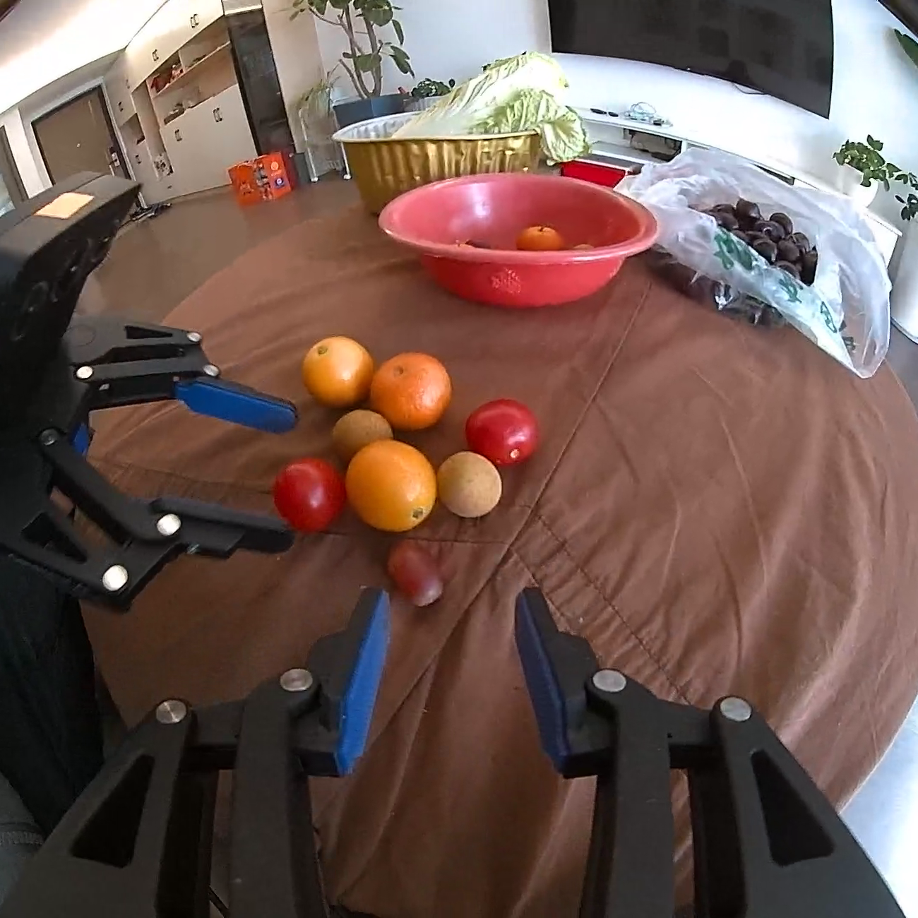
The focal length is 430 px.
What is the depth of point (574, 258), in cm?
19.9
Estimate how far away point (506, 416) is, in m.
0.181
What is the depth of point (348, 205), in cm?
45.2
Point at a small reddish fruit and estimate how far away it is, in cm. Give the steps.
Location: (416, 573)
Edge pixels: (400, 542), (431, 604)
Size in pixels = √((431 - 400)² + (604 - 542)²) = 69 px
Physical size ≈ 2.6 cm
Depth = focal length · physical size / size in pixels = 430 · 2.6 / 69 = 16.2 cm
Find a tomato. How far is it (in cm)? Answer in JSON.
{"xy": [310, 495], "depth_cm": 16.6}
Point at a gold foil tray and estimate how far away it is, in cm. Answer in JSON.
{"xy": [443, 167], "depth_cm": 32.2}
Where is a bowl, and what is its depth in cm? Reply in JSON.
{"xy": [520, 283], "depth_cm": 23.1}
